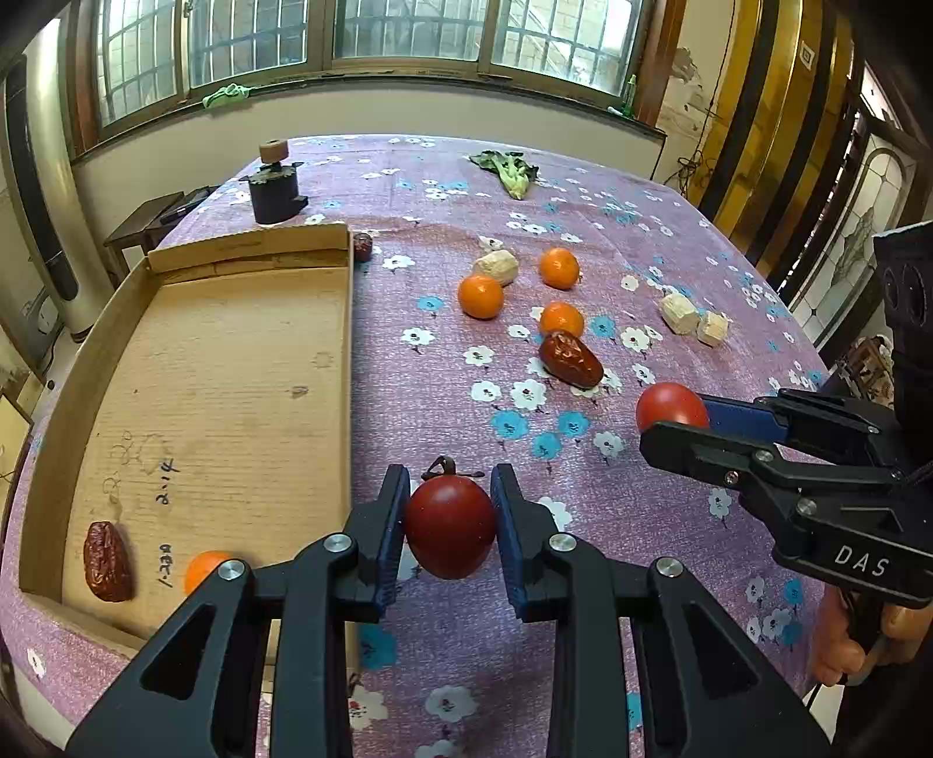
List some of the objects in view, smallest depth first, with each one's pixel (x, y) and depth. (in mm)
- small orange fruit: [204, 563]; 112 mm
- shallow cardboard box: [206, 406]; 185 mm
- dried red date: [562, 354]; 221 mm
- small orange fruit: [557, 315]; 242 mm
- small orange fruit: [481, 297]; 247 mm
- beige cube: [712, 329]; 274 mm
- beige cube: [679, 313]; 274 mm
- beige cube: [501, 265]; 276 mm
- small orange fruit: [559, 269]; 284 mm
- dried red date: [362, 244]; 291 mm
- green leafy vegetable: [515, 174]; 439 mm

